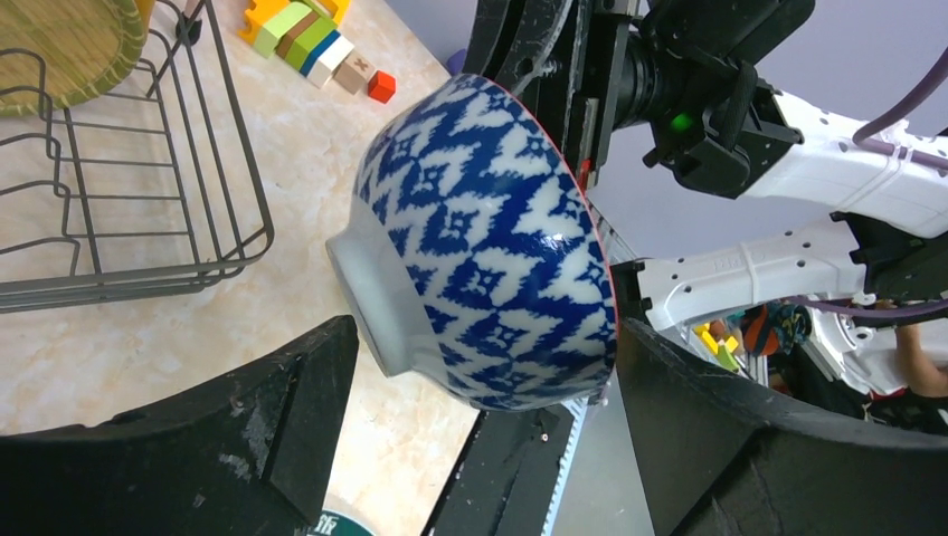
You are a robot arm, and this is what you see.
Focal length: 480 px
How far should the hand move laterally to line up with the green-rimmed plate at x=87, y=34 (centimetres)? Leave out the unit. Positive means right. -24.5
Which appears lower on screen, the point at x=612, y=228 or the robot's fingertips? the robot's fingertips
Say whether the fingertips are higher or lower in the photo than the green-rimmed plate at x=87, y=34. lower
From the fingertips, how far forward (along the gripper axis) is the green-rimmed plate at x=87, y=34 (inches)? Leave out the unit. 8.7
